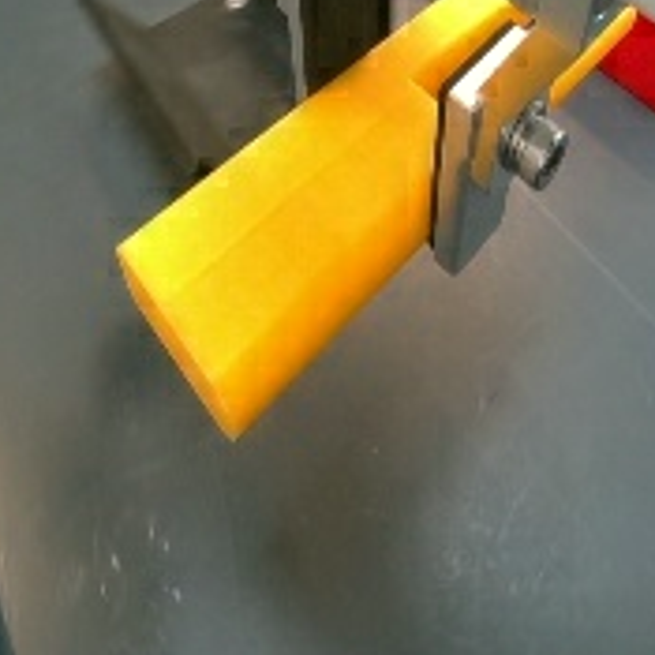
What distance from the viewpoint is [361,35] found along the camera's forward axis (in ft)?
0.531

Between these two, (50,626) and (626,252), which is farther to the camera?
(626,252)

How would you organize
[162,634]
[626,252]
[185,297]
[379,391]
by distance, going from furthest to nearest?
[626,252] > [379,391] > [162,634] > [185,297]

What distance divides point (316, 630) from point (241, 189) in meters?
0.114

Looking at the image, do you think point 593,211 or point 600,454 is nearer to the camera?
point 600,454

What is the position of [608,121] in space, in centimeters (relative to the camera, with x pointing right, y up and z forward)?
(14.4, 7.9, 28.5)

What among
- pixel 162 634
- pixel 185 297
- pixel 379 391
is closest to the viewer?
pixel 185 297

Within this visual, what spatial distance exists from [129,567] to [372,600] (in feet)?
0.275

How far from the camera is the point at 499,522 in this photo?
0.674 ft

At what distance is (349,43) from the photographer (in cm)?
16.2

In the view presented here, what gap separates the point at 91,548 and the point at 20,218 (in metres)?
0.132

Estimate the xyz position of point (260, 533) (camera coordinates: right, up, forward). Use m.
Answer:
(-0.023, -0.054, 0.210)

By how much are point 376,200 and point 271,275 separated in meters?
0.030

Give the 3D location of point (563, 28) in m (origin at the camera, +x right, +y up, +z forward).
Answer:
(0.048, 0.046, 0.113)

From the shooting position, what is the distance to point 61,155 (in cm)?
29.6

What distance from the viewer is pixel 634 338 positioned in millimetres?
232

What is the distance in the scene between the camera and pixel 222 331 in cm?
12.8

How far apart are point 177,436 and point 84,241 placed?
9.2cm

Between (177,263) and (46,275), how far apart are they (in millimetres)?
158

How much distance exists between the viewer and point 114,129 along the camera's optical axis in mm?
302

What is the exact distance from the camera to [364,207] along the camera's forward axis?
0.141 metres

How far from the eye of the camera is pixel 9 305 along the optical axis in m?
0.258

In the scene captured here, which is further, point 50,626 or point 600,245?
point 600,245
